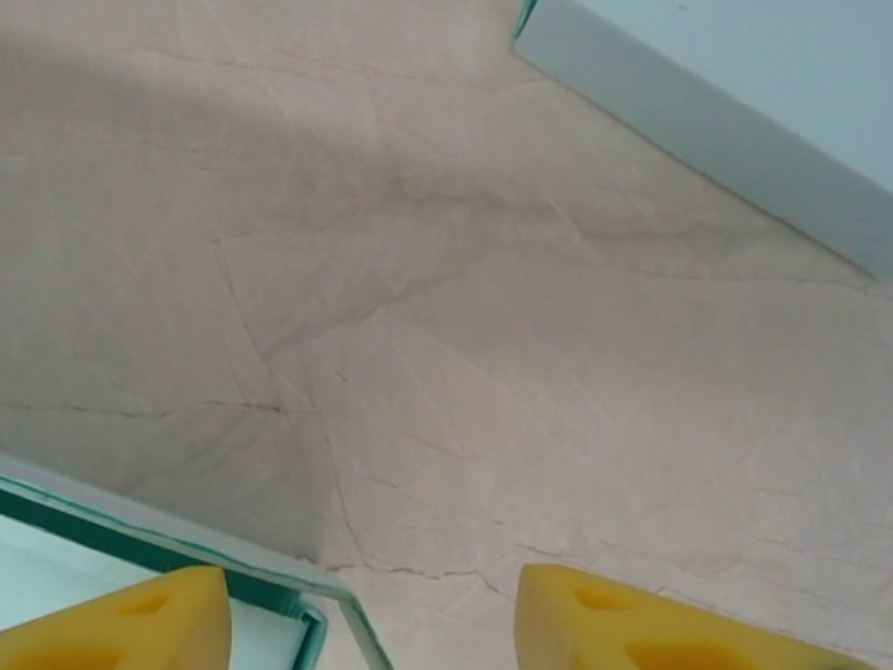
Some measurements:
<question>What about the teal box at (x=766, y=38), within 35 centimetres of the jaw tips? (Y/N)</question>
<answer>Y.</answer>
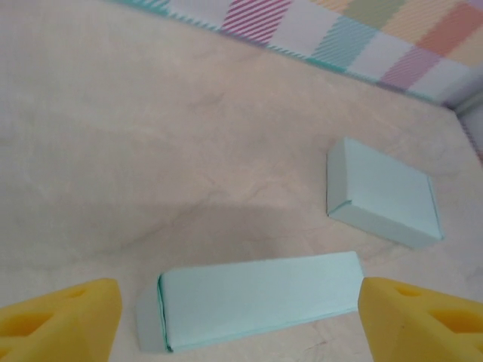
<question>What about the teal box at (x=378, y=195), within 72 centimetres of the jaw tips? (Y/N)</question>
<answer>Y.</answer>
